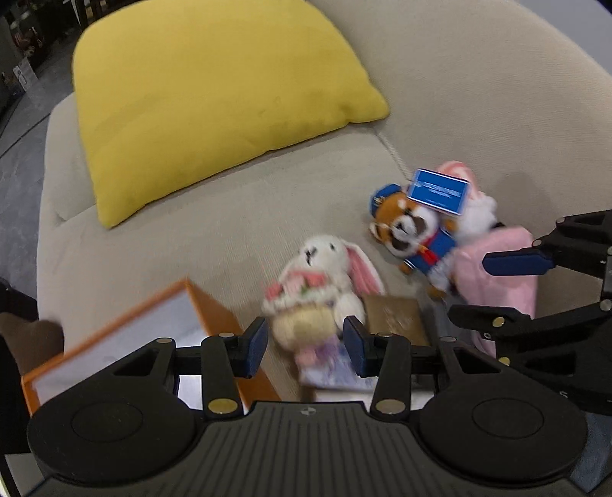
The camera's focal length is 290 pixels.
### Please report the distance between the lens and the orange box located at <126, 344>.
about 16.6 cm

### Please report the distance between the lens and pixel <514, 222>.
about 25.4 cm

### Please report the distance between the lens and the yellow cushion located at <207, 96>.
about 26.7 cm

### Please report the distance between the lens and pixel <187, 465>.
about 3.8 cm

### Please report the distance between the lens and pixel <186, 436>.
about 4.5 cm

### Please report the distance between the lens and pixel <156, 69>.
about 23.2 cm

